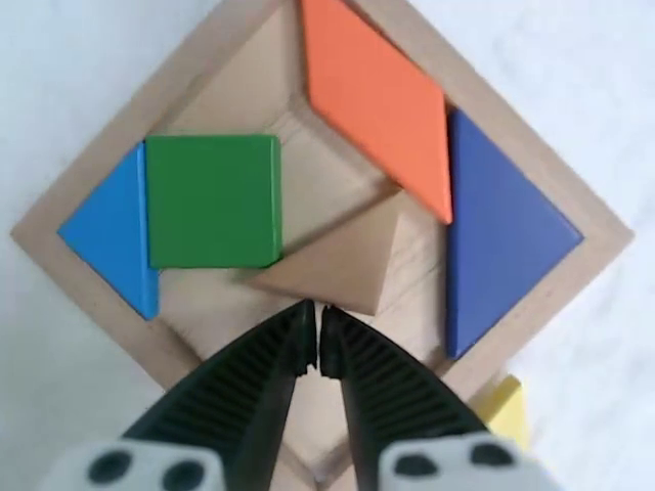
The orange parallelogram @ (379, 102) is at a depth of 13.0 centimetres.
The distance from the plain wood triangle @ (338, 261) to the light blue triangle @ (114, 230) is 6.5 centimetres.
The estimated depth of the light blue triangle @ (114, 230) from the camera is 13.4 centimetres.
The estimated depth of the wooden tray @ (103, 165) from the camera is 13.3 centimetres.
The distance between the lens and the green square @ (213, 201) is 13.1 centimetres.
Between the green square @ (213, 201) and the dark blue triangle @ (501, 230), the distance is 8.3 centimetres.
